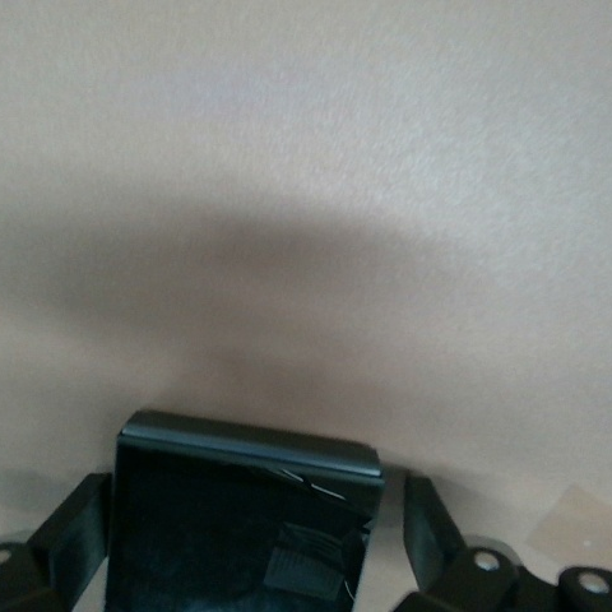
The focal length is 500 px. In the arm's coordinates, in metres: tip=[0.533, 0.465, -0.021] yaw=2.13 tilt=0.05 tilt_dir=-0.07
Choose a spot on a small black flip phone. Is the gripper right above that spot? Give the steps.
Small black flip phone: at (247, 511)
Going straight down, the gripper lands at: (263, 487)
Offset right in the picture ≈ -0.001 m
Offset up in the picture ≈ 0.010 m (as if seen from straight overhead; perspective puts the point's pixel below the landing spot)
Picture right, in the arm's axes = (cos(yaw), sin(yaw)) = (cos(2.13), sin(2.13)) = (-0.531, 0.848)
Picture up, in the arm's axes = (-sin(yaw), cos(yaw)) = (-0.848, -0.531)
Move = offset right · picture right + offset up · picture up = -0.001 · (-0.531, 0.848) + 0.010 · (-0.848, -0.531) = (-0.008, -0.006) m
Goal = tip + move = (0.533, 0.465) + (-0.008, -0.006) = (0.525, 0.459) m
Distance to move = √((-0.008)² + (-0.006)²) = 0.010 m
Lined up (within 0.02 m)? 0.010 < 0.02, so yes
